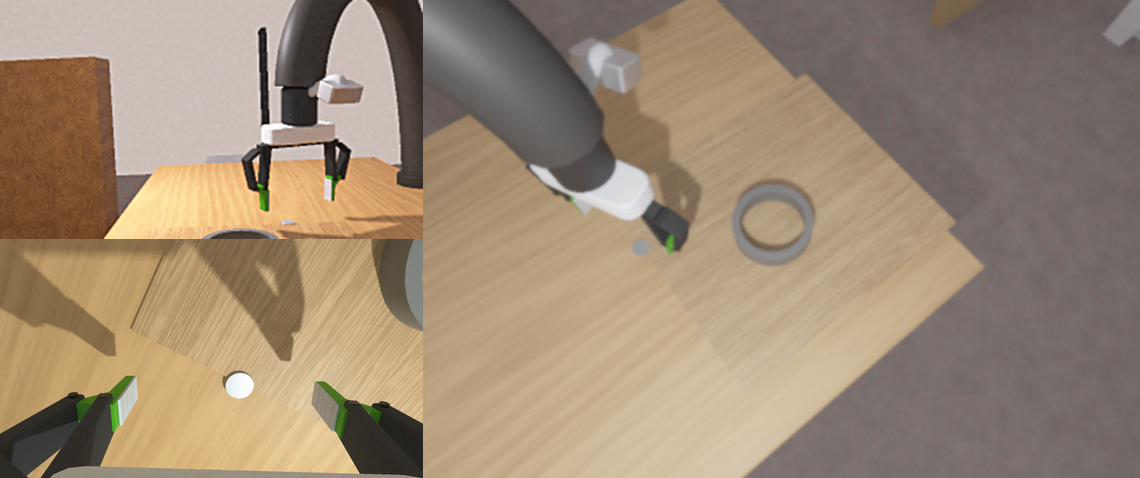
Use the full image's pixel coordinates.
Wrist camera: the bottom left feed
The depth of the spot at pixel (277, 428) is 0.214 m.
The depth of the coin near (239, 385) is 0.195 m.
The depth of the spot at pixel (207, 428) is 0.212 m.
